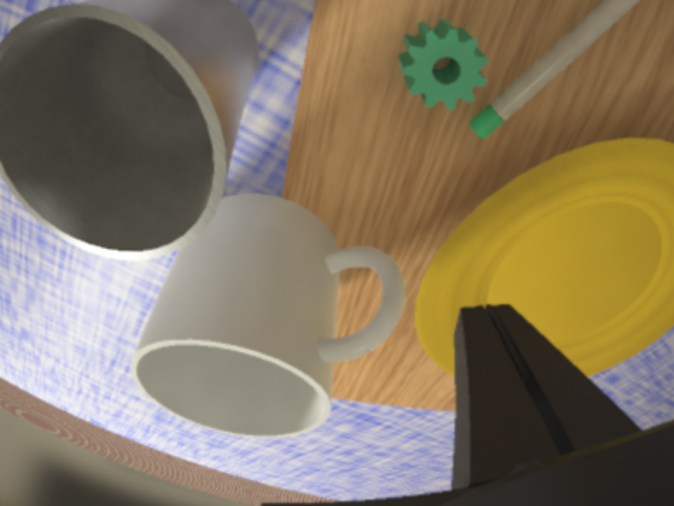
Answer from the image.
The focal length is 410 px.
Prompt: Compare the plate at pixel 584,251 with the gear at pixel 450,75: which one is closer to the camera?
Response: the gear

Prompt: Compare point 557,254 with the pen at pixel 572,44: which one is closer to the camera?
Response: the pen at pixel 572,44

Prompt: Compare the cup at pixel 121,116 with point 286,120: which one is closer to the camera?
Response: the cup at pixel 121,116

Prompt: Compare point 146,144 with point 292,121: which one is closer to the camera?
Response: point 146,144

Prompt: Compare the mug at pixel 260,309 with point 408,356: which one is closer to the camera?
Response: the mug at pixel 260,309

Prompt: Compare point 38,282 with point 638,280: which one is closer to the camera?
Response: point 638,280

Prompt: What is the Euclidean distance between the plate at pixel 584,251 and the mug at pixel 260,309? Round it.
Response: about 19 centimeters

